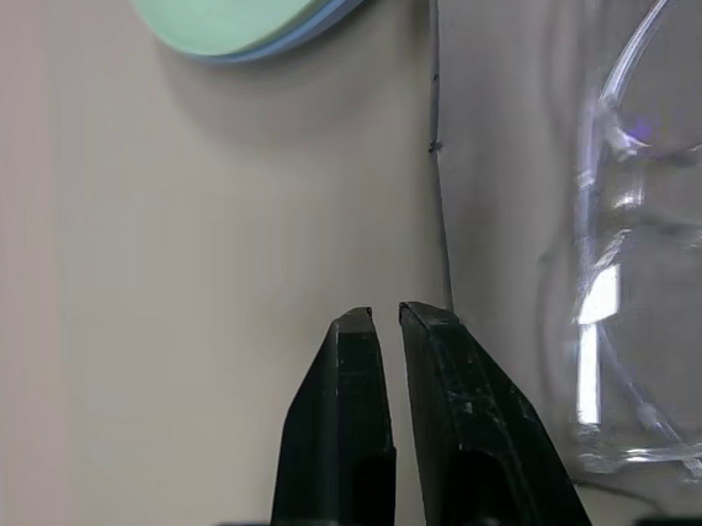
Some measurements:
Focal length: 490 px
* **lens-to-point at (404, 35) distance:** 16.0 centimetres
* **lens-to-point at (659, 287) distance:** 12.3 centimetres
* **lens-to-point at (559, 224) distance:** 13.6 centimetres
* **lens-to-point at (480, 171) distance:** 14.8 centimetres
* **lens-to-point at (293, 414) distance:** 6.9 centimetres
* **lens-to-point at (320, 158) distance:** 18.7 centimetres
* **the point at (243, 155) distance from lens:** 21.4 centimetres
